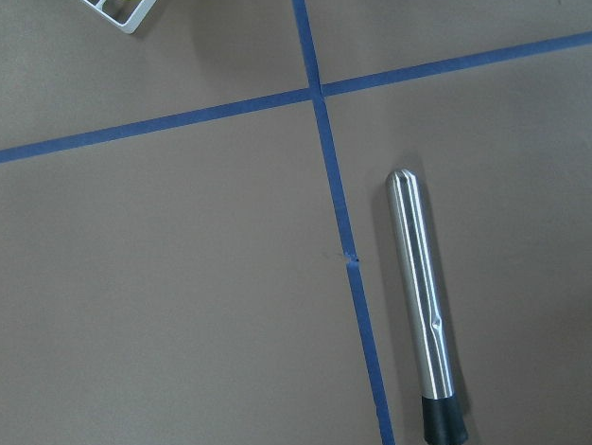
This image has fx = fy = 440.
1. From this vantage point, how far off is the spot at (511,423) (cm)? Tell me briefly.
Depth: 35.0 centimeters.
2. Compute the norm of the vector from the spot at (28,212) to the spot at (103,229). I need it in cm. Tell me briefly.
Just about 6.2 centimeters.
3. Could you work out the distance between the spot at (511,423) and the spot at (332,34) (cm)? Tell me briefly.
Around 34.3 centimeters.
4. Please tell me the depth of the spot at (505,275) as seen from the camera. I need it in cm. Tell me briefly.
Roughly 35.1 centimeters from the viewpoint.
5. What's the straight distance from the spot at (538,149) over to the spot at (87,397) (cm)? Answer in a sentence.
I'd say 41.2 centimeters.
